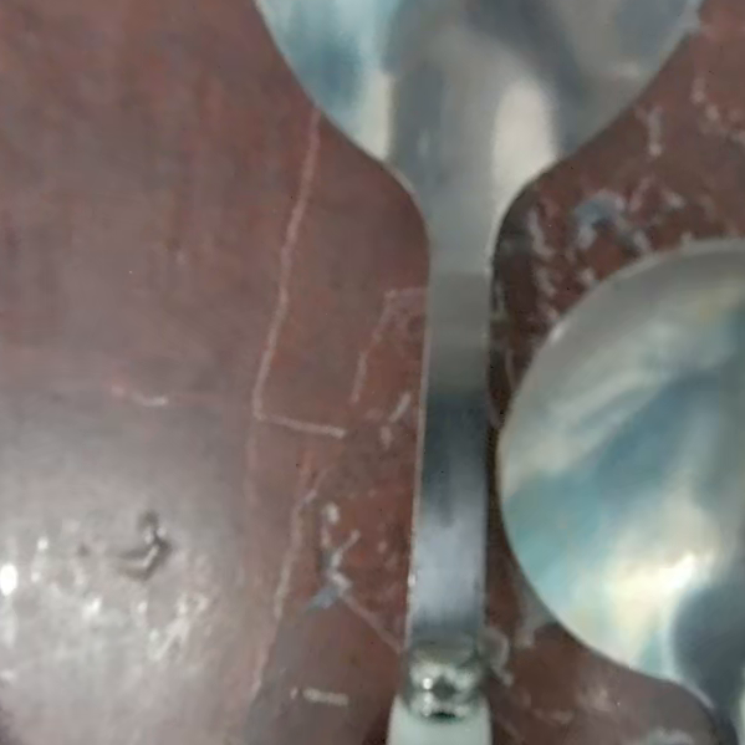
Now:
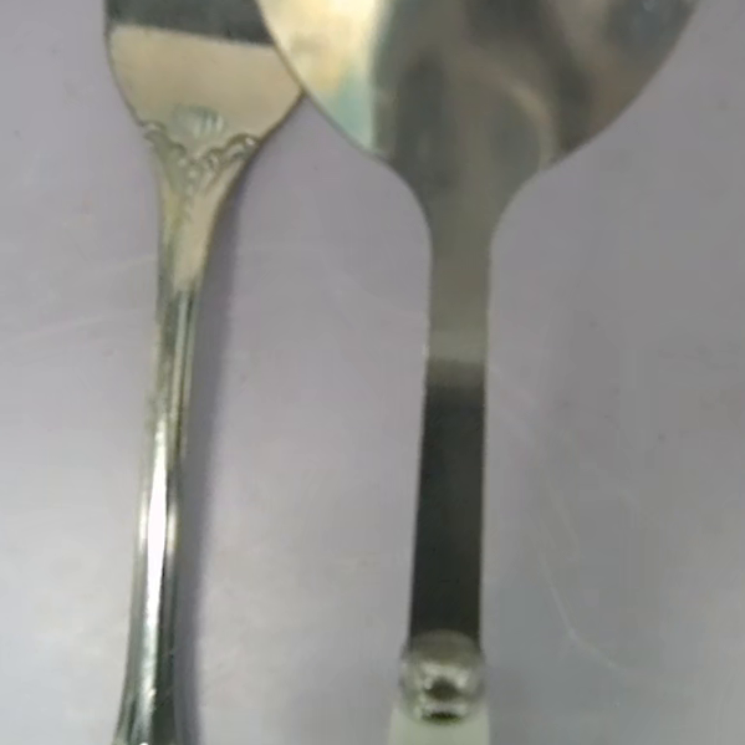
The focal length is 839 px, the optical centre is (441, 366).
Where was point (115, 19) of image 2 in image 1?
out of view
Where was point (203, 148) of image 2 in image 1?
out of view
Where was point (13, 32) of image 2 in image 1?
out of view
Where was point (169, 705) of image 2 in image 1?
out of view
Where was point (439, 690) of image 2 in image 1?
moved
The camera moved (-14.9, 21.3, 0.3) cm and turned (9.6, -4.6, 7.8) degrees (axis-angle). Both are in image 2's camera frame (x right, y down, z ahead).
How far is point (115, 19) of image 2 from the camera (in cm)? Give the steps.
Same point in image 1: out of view, so can't triangulate
Depth by eye ≈ 10.4 cm
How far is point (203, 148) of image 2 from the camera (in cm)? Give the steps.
Same point in image 1: out of view, so can't triangulate
Depth by eye ≈ 10.5 cm
